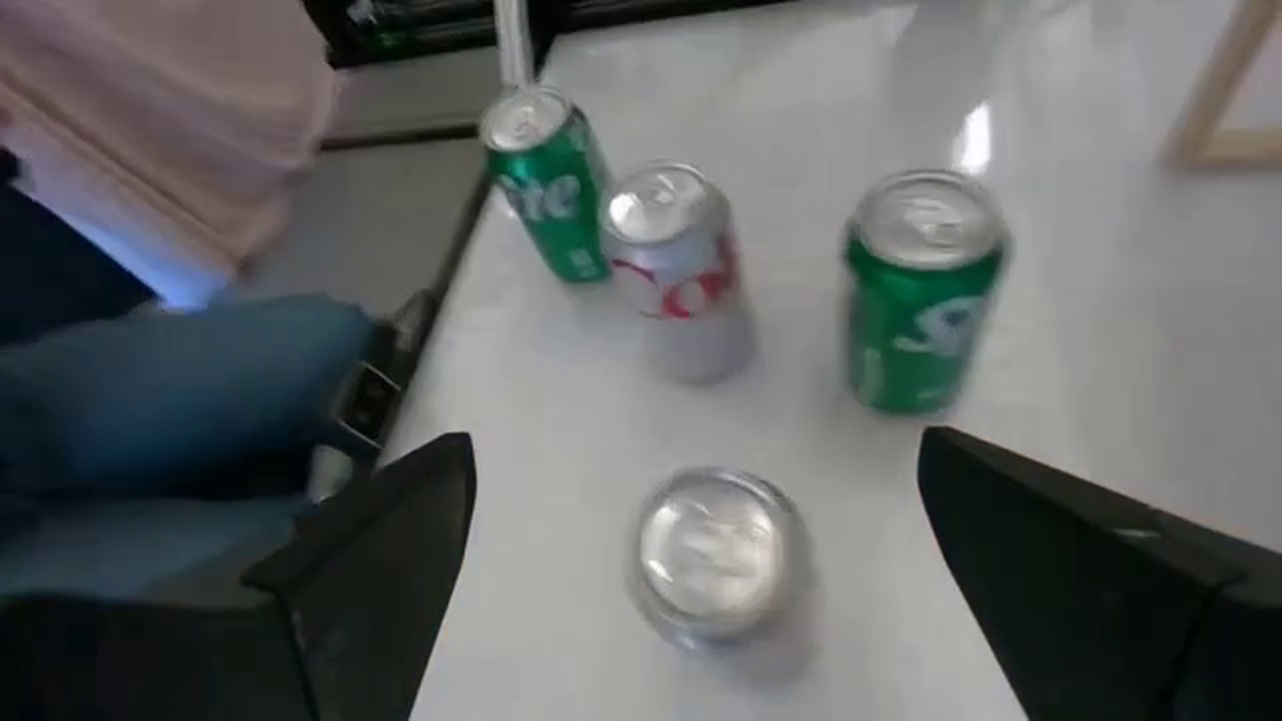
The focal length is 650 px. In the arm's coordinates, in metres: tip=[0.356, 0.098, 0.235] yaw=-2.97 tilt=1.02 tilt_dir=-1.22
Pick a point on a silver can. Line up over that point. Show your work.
Silver can: at (716, 551)
Spot straight below the gripper: (808, 693)
Gap right in the picture: about -0.016 m
Gap up in the picture: about 0.024 m
Picture right, in the arm's axes = (cos(yaw), sin(yaw)) = (cos(-2.97), sin(-2.97)) = (-0.985, -0.171)
Picture up, in the arm's axes = (-sin(yaw), cos(yaw)) = (0.171, -0.985)
Move = gap right * picture right + gap up * picture up = -0.016 * (-0.985, -0.171) + 0.024 * (0.171, -0.985) = (0.020, -0.021) m
Target = tip + move = (0.356, 0.098) + (0.020, -0.021) = (0.376, 0.077) m
Distance to move = sqrt(0.020^2 + (-0.021)^2) = 0.029 m
Lined up before the move (within 0.02 m)? 0.029 >= 0.02, so no
